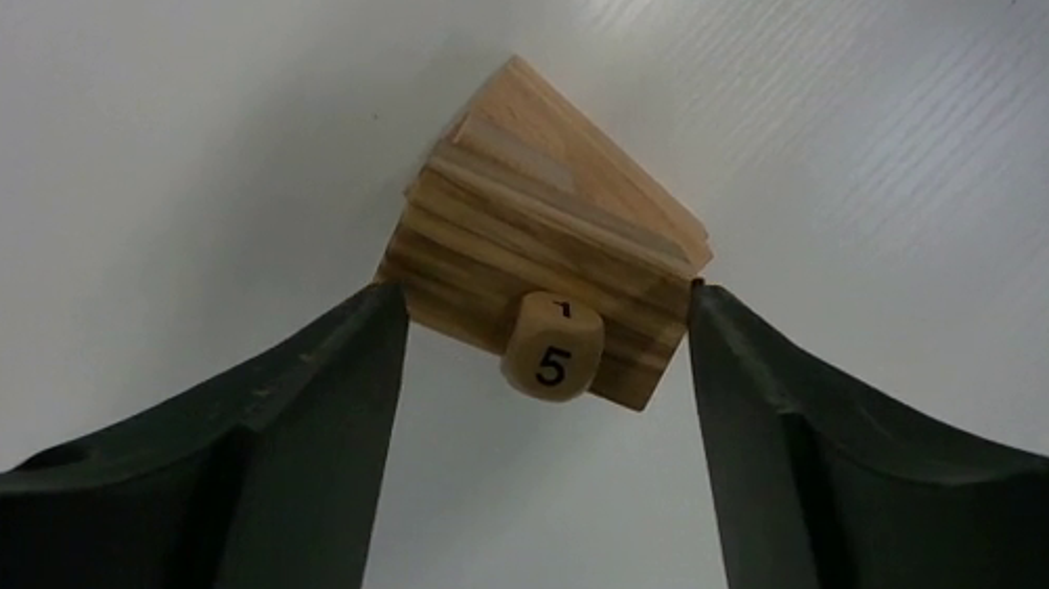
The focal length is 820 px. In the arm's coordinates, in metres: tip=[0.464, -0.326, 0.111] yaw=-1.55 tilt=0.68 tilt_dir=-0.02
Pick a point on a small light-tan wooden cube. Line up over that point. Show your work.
Small light-tan wooden cube: at (555, 348)
Where the gripper would land: (542, 300)
Offset right in the image: about 0.002 m
Offset up in the image: about -0.007 m
Image right, in the arm's axes = (cos(yaw), sin(yaw)) = (cos(-1.55), sin(-1.55)) = (0.021, -1.000)
Image up, in the arm's axes = (-sin(yaw), cos(yaw)) = (1.000, 0.021)
Move = offset right * image right + offset up * image up = 0.002 * (0.021, -1.000) + (-0.007) * (1.000, 0.021) = (-0.007, -0.002) m
Goal = tip + move = (0.464, -0.326) + (-0.007, -0.002) = (0.457, -0.328) m
Distance to move = sqrt((-0.007)^2 + (-0.002)^2) = 0.007 m
Already lined up (within 0.02 m)? 0.007 < 0.02, so yes
